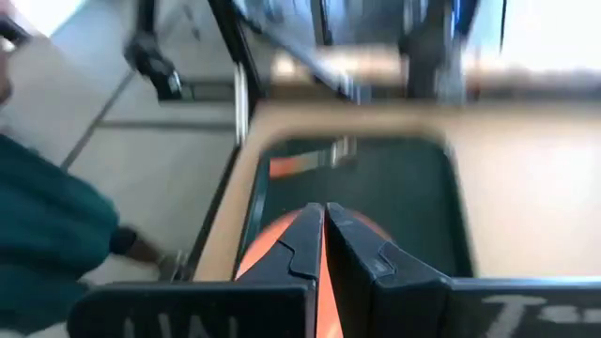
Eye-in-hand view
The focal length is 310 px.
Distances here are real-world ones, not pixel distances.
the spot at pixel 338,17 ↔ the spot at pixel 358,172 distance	206.6 cm
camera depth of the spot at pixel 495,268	48.5 cm
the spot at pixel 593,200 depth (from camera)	53.4 cm
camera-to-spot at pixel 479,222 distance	53.7 cm
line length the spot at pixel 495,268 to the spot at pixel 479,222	8.2 cm
